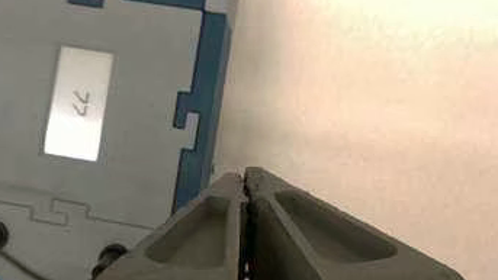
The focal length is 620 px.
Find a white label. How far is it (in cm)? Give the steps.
Position in the image: (86, 66)
Opposite edges: (69, 158), (87, 52)
Size in the image = sqrt((87 - 69)**2 + (158 - 52)**2) = 108 px
Actual size ~ 4.8 cm
Distance from the camera = focal length * actual size / size in the image = 620 * 4.8 / 108 = 27.6 cm
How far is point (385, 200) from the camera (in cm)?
34.7
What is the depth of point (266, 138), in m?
0.354
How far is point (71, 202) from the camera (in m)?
0.273
